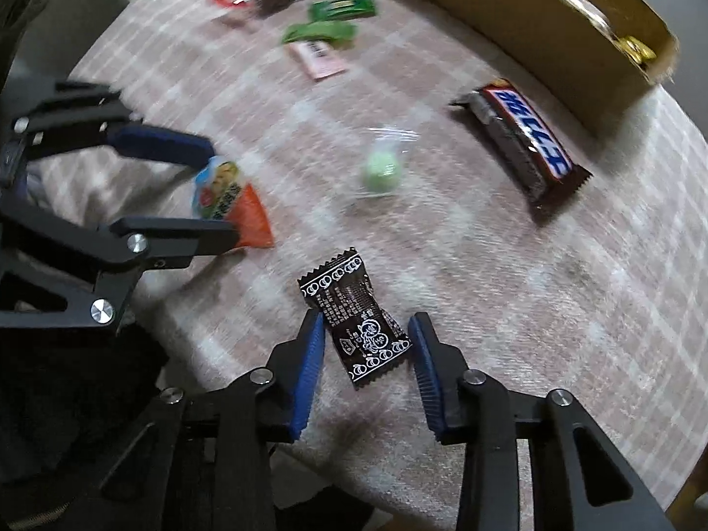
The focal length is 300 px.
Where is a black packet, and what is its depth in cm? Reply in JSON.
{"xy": [371, 343], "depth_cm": 11.6}
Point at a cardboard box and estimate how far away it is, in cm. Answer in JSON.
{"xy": [545, 34], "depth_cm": 11.4}
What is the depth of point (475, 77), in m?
0.15
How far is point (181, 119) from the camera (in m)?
0.15
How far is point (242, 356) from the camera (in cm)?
12.0
